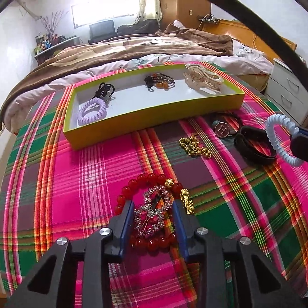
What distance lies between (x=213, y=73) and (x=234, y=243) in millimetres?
285

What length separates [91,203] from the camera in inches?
5.08

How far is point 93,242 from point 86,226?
0.205 feet

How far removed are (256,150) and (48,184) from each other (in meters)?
0.258

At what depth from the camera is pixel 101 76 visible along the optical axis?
341mm

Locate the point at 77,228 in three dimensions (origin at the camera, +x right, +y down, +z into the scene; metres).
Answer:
(-0.073, 0.070, 0.112)

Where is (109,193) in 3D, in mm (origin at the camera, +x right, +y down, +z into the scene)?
(-44, 39, 136)

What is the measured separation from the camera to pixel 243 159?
155 millimetres

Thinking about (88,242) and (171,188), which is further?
(171,188)

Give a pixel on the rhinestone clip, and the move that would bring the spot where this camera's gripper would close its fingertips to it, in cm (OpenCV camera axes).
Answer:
(154,214), offset (0.0, 0.7, -0.9)

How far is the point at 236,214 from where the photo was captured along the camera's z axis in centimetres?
11.5

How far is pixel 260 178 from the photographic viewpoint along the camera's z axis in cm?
13.7

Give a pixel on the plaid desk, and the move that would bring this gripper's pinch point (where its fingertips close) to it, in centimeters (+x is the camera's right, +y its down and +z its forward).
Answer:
(61,189), offset (-10.6, -0.6, 1.1)

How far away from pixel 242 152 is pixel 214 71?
12.41 inches

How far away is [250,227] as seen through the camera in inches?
4.14

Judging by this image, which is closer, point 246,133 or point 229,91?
point 246,133

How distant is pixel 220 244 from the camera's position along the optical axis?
2.40 inches

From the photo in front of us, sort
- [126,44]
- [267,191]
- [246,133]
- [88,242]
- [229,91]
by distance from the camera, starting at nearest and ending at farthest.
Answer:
[88,242]
[267,191]
[246,133]
[229,91]
[126,44]

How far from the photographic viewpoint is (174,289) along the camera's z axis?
0.254 feet
